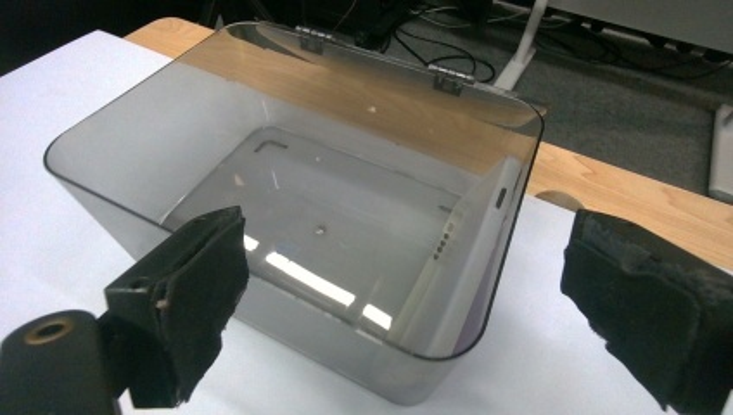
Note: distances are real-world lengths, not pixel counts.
<question>Distance, the spot at pixel x=203, y=80 to the spot at pixel x=97, y=57?</question>
<answer>24.4 cm</answer>
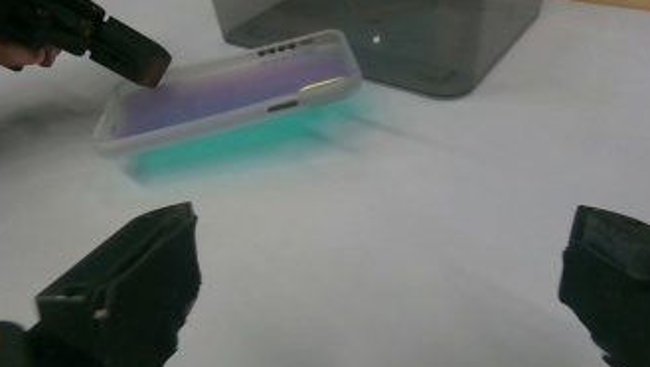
<question>Distance, the spot at pixel x=492, y=85 to the case @ x=226, y=99?</question>
<answer>16.9 cm</answer>
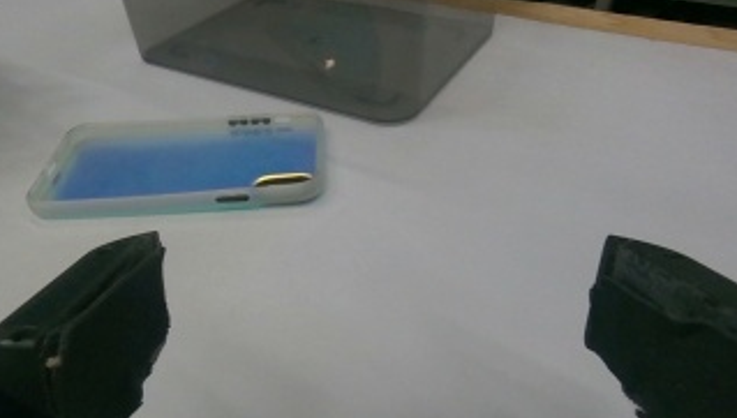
<question>Distance, the box @ x=310, y=31 to the case @ x=183, y=167?</question>
<answer>10.1 cm</answer>
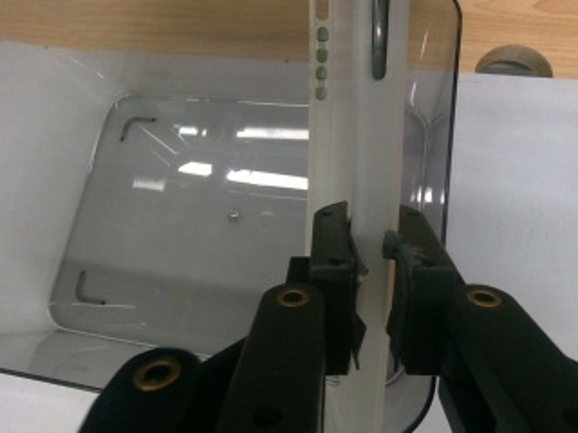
<question>Distance, the spot at pixel x=475, y=332 to the box floor @ x=197, y=237?</question>
<answer>21.0 cm</answer>
